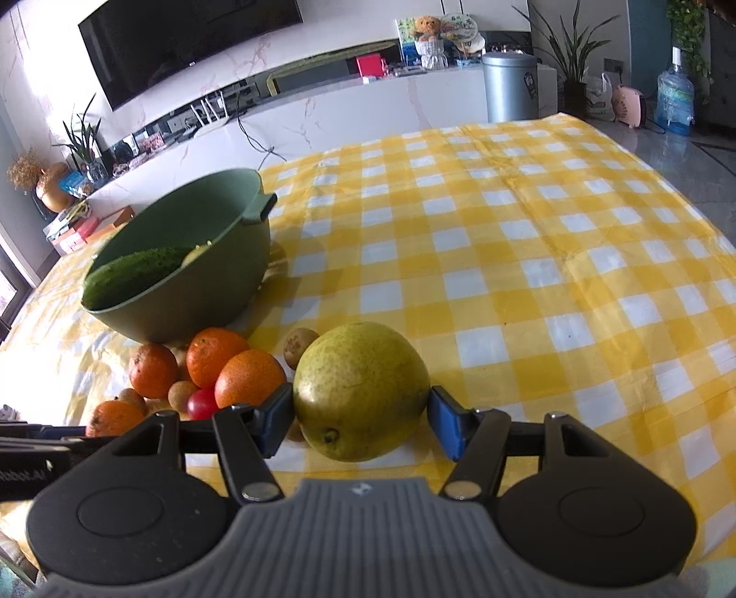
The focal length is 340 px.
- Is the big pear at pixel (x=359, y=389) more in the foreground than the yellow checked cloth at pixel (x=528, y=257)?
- yep
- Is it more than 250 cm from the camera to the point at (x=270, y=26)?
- nope
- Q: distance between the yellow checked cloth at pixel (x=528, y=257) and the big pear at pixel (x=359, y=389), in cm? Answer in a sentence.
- The actual distance between the yellow checked cloth at pixel (x=528, y=257) and the big pear at pixel (x=359, y=389) is close to 19.2 cm.
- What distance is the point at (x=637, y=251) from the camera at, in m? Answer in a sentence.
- The distance between the lens and the point at (x=637, y=251) is 0.215 m.
